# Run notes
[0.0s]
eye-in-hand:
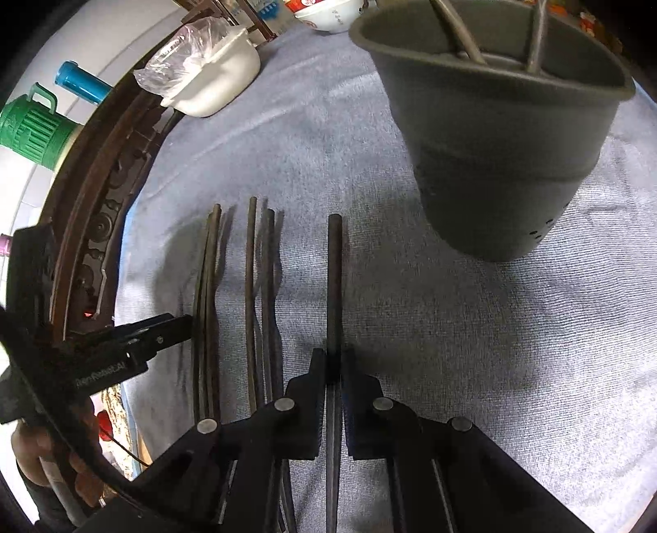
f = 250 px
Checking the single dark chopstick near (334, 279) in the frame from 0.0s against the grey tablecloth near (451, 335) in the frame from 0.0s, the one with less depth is the grey tablecloth.
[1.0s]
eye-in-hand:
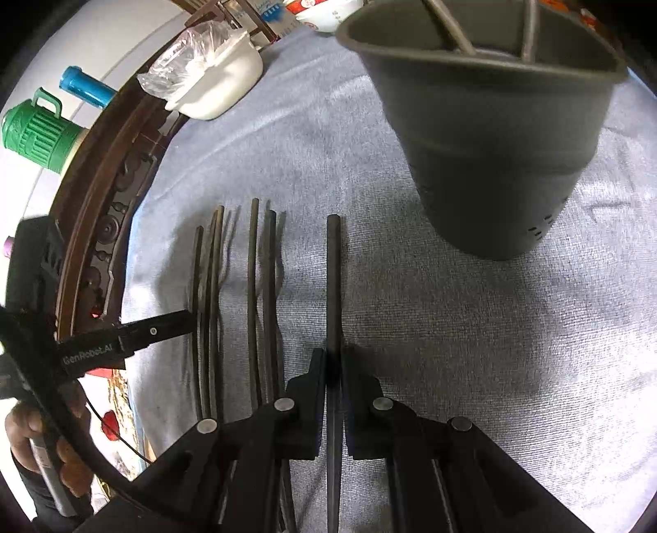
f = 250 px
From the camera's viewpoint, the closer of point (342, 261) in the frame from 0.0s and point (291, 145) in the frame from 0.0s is point (342, 261) in the frame from 0.0s.
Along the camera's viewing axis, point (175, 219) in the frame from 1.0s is 26.6 centimeters out.
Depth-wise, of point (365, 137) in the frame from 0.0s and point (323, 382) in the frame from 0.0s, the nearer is point (323, 382) in the frame from 0.0s.
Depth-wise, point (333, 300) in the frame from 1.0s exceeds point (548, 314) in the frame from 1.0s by 5.1 centimeters.
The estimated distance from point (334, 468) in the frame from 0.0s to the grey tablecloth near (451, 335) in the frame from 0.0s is 9.2 centimeters.
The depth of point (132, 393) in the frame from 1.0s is 26.1 centimeters.
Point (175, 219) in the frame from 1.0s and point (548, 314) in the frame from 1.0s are 36.2 centimeters apart.
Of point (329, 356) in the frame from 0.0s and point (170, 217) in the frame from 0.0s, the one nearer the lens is point (329, 356) in the frame from 0.0s.
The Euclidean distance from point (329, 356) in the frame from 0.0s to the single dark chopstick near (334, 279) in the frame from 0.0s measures 4.0 centimeters.
